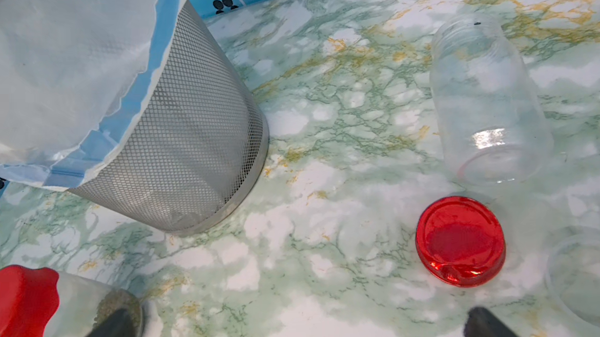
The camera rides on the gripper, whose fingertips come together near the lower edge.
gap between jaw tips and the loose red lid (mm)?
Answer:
215
